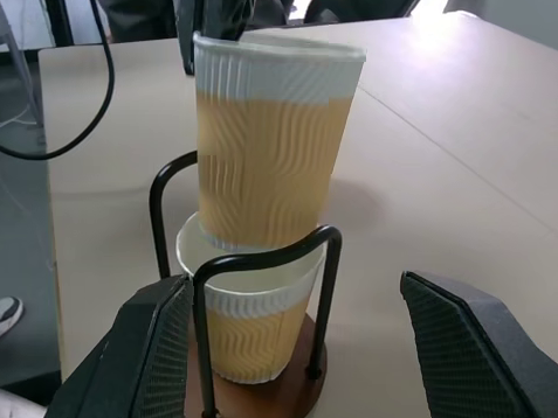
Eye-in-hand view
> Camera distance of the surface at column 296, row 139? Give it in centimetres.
I'd estimate 17.8 centimetres.
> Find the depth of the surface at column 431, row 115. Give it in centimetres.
That's 58.2 centimetres.
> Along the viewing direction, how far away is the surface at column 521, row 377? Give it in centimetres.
Looks like 6.6 centimetres.
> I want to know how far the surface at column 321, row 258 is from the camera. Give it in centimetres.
About 21.8 centimetres.
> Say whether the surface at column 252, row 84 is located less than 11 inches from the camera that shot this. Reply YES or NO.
YES
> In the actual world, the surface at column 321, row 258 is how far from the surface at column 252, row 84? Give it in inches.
About 3.6 inches apart.
